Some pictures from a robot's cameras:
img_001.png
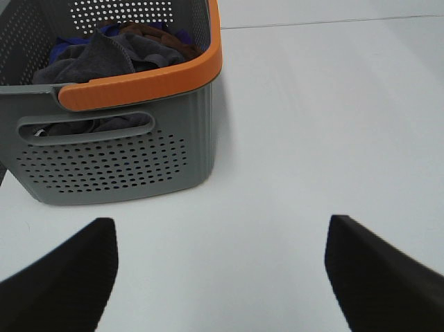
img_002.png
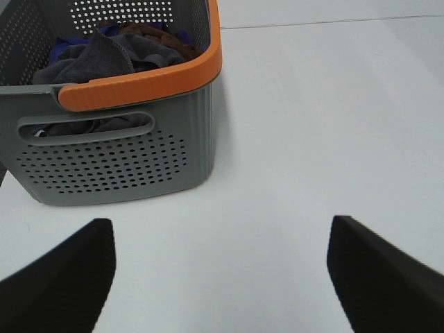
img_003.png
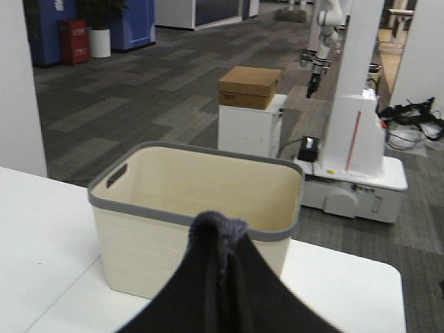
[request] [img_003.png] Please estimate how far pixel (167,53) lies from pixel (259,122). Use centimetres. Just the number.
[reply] 446.5
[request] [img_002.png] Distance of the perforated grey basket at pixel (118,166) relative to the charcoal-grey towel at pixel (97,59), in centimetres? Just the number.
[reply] 15.5
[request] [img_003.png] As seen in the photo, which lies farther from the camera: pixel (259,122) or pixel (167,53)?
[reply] pixel (167,53)
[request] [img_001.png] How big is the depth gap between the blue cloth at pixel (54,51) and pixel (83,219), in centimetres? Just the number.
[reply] 10.1
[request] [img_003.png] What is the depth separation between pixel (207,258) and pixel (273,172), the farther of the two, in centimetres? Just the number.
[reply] 67.0
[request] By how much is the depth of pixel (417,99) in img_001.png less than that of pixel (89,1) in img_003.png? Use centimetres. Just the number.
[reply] 513.8
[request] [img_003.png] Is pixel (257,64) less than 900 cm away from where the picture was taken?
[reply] Yes
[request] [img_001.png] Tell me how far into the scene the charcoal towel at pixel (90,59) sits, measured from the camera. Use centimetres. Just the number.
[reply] 43.2
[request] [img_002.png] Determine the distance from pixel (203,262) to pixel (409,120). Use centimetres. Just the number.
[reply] 37.1
